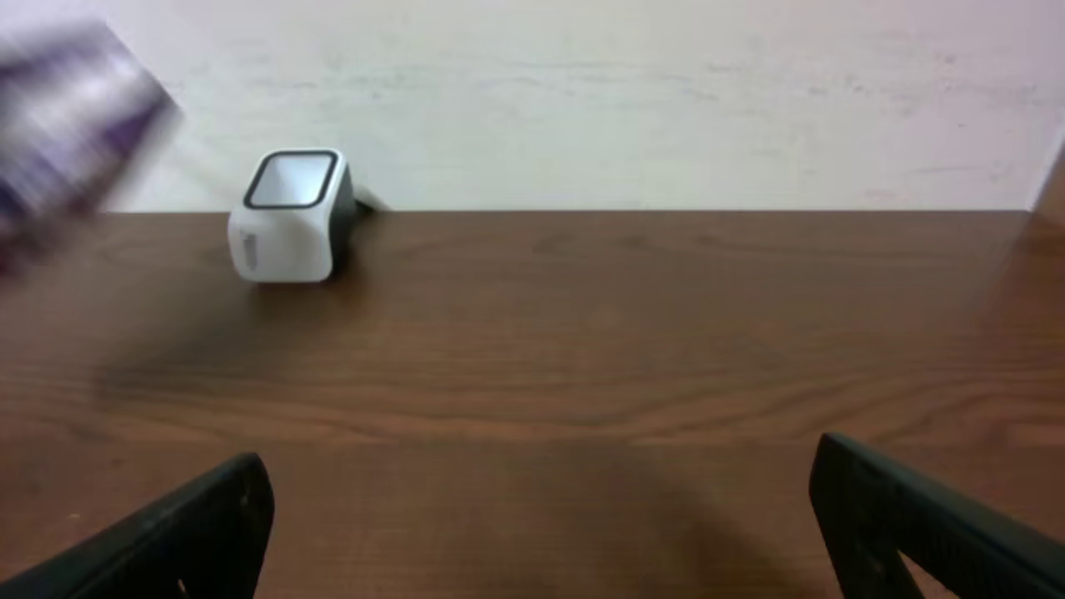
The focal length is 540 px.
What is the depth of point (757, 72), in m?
0.524
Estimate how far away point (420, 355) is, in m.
0.392
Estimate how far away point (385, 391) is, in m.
0.359
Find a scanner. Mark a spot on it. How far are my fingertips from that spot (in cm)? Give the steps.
Where the fingertips would meet: at (526, 495), depth: about 9.5 cm
Scanner: at (295, 218), depth: about 44.7 cm
Forward = object depth - fingertip depth = 44.7 - 9.5 = 35.2 cm
Right of the fingertips: about -19.3 cm
Down from the fingertips: about -10.0 cm
Distance = sqrt(forward^2 + right^2 + down^2) = sqrt(35.2^2 + (-19.3)^2 + (-10.0)^2) = 41.4 cm
